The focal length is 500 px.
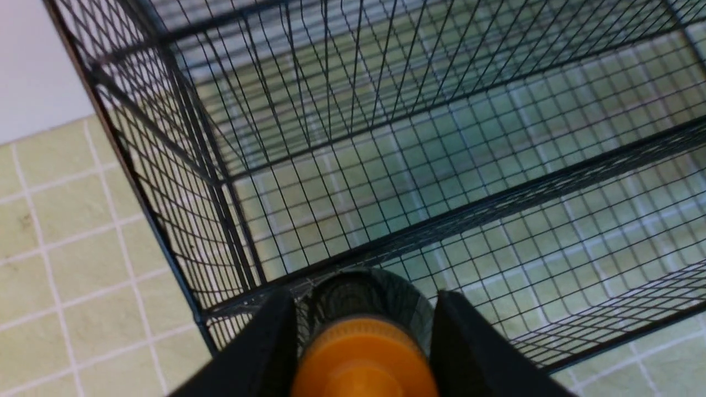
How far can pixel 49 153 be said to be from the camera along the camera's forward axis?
1.087 ft

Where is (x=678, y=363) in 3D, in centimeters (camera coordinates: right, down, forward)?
(20.5, 10.1, 31.8)

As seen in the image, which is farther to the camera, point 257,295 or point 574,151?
point 574,151

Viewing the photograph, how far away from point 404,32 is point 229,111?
134mm

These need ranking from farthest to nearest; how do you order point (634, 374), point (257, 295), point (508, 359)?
point (634, 374)
point (257, 295)
point (508, 359)

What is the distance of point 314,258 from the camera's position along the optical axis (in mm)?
321

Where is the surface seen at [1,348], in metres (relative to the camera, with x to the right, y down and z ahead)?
(-0.217, 0.088, 0.305)

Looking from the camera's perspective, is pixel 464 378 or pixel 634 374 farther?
pixel 634 374

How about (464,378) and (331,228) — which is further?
(331,228)

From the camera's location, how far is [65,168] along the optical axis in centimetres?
32.9

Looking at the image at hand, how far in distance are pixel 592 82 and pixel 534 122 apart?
5.4 centimetres

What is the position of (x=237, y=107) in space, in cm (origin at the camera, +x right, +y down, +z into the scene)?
(-8.0, -6.6, 33.7)

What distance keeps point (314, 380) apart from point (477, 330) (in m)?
0.032

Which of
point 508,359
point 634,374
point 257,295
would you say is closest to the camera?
point 508,359

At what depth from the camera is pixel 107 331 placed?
1.016 feet

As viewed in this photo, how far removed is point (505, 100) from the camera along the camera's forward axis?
34.9cm

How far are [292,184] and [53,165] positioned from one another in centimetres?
15.7

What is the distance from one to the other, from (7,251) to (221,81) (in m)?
0.174

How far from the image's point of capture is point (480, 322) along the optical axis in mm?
98

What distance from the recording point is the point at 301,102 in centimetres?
33.1

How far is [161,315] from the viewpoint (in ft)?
1.025

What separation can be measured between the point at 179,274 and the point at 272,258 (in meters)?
0.157

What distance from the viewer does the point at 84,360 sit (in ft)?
1.004
